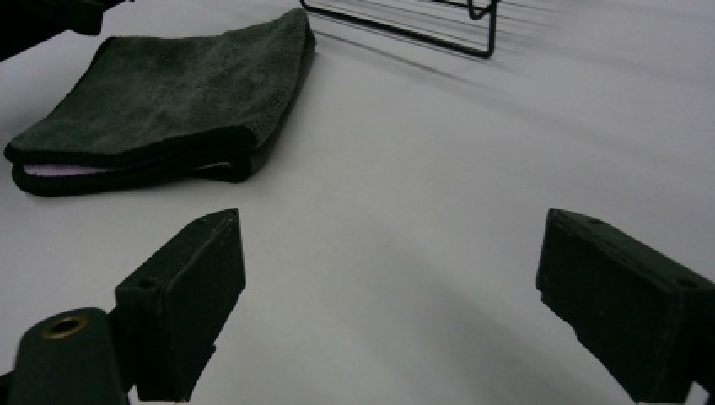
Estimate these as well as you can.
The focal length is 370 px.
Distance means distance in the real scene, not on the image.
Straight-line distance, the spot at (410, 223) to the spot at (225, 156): 0.11m.
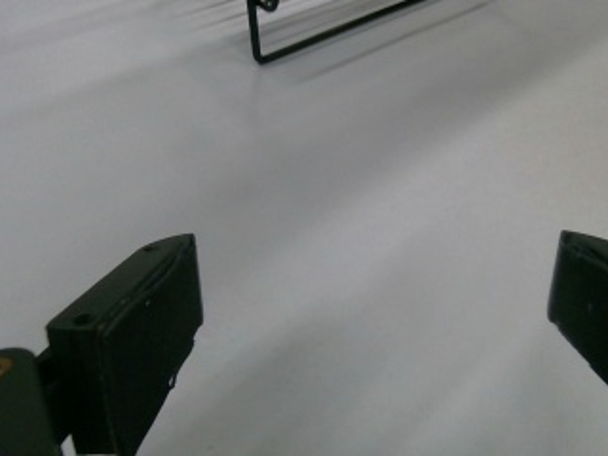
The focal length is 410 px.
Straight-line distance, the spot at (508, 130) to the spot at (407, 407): 0.15m.
